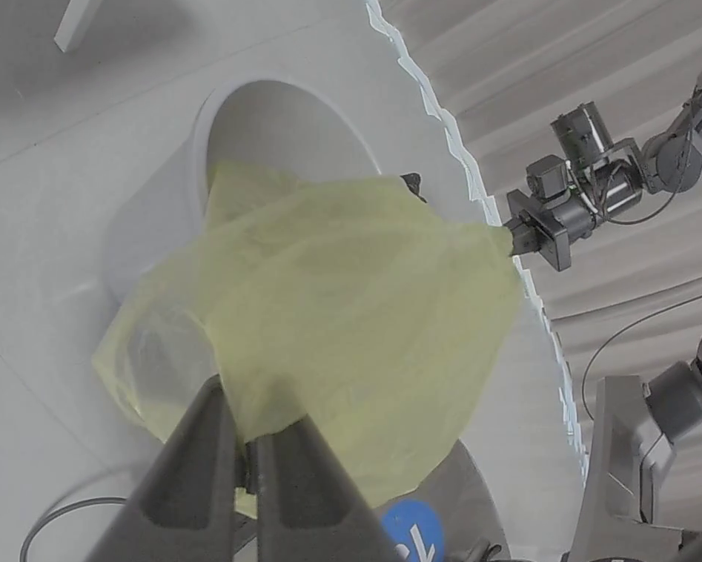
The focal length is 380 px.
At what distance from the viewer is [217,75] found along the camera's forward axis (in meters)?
0.54

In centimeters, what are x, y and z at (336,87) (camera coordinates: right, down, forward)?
(-1.6, -45.4, 84.4)

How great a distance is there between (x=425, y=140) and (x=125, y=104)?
3.384 ft

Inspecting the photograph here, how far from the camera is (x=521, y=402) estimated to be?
144.3cm

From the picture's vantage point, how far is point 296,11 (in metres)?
0.79

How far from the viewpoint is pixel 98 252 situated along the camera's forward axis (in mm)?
355

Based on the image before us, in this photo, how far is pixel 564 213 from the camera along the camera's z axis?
369 mm

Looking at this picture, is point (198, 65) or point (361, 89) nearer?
point (198, 65)

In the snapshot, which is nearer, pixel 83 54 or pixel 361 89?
pixel 83 54

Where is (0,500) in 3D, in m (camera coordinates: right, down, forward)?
(-0.290, 0.230, 0.245)

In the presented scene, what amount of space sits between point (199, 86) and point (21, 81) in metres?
0.28

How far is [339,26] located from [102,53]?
0.79 m

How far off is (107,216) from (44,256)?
0.09 m

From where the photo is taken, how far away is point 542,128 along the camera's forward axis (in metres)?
1.32

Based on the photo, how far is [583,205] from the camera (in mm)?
378

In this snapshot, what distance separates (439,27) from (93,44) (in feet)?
4.03

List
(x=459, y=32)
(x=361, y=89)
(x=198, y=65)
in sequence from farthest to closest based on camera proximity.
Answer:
(x=459, y=32)
(x=361, y=89)
(x=198, y=65)

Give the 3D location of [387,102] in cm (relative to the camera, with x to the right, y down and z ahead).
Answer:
(12.7, -51.0, 106.7)

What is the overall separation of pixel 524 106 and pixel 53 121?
1.45 metres

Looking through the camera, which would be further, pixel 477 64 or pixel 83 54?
pixel 477 64

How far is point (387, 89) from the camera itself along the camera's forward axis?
1096mm

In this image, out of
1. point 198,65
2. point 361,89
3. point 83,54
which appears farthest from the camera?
point 361,89

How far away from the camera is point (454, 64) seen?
127.9cm
